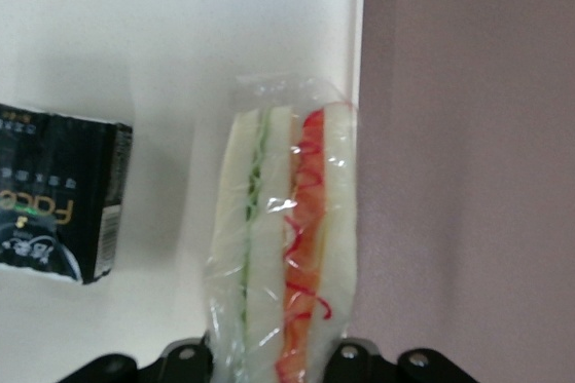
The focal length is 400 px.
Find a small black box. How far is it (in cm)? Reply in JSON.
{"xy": [54, 181], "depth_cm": 16.8}
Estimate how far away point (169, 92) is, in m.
0.198
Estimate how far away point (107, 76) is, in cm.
19.6
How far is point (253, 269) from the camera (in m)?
0.119
